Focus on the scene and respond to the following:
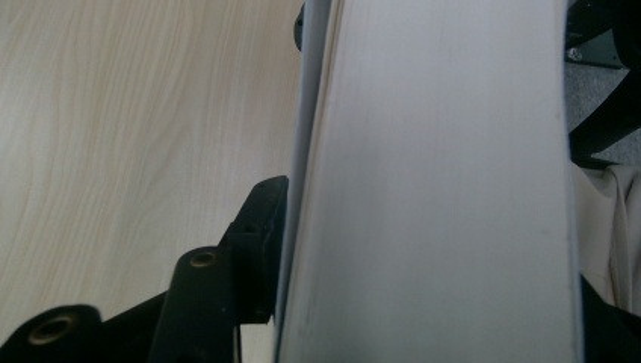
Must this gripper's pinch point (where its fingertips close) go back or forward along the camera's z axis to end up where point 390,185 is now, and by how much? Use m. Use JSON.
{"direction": "back", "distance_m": 0.042}

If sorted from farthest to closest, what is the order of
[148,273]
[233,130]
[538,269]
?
[233,130]
[148,273]
[538,269]

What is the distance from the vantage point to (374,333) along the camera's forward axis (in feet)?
0.21

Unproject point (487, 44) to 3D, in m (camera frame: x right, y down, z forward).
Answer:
(0.039, -0.032, 0.076)

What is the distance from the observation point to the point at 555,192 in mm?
67

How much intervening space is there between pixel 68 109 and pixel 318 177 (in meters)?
0.32

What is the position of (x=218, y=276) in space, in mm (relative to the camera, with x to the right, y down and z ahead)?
(-22, 20, 71)

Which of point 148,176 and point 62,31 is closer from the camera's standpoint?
point 148,176

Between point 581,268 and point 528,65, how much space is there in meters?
0.35

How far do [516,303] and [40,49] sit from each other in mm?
417

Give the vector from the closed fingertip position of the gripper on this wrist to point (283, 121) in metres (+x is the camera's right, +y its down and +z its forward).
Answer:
(-0.044, -0.063, 0.189)

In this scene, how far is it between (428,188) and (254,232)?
0.145 feet

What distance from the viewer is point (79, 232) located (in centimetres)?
26.6

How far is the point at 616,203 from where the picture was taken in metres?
0.35

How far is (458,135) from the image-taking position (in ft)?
0.24

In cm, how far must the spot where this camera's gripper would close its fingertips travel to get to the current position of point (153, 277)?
21.7

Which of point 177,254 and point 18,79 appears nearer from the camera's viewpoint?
point 177,254

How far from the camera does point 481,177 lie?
7.0 cm

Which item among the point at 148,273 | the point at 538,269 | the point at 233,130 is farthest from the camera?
the point at 233,130

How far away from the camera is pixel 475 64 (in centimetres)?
7.5

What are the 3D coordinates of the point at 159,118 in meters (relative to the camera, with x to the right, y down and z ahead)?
(-0.146, -0.057, 0.297)

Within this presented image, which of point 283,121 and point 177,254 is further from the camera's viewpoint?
point 283,121

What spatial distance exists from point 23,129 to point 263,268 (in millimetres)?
329

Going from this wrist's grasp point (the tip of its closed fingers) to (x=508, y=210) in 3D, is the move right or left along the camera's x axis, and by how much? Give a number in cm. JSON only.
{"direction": "right", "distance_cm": 2.9}

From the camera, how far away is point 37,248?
0.857 ft

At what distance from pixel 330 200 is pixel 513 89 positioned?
48 mm

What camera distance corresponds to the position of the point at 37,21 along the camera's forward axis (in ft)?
1.03
